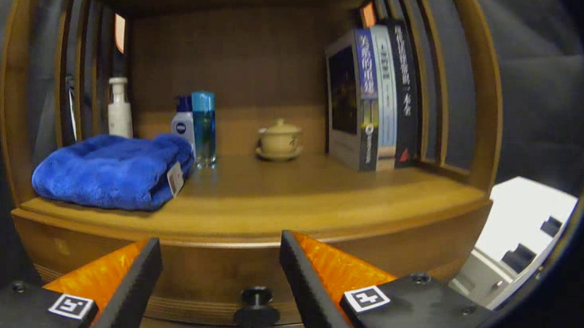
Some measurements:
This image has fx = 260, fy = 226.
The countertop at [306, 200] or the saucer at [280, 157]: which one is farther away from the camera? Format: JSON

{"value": "saucer"}

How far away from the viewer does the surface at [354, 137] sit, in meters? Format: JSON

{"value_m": 0.417}

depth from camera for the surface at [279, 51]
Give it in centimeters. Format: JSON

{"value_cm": 52.0}

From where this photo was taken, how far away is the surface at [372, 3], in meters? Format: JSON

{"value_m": 0.448}

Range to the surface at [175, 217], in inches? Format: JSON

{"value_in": 8.9}

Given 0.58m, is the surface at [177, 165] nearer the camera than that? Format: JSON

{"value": true}

